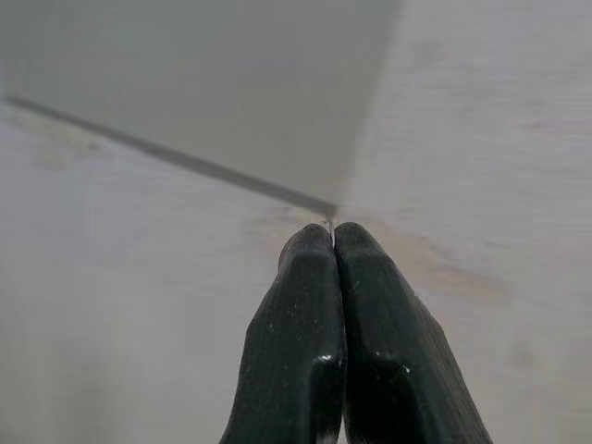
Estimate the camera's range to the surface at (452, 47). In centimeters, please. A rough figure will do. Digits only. 19
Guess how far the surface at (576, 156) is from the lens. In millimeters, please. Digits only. 185
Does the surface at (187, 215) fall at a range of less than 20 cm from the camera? Nope.
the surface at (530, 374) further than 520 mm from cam Nope.
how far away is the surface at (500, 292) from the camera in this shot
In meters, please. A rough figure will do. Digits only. 0.22
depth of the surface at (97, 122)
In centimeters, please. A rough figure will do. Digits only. 28
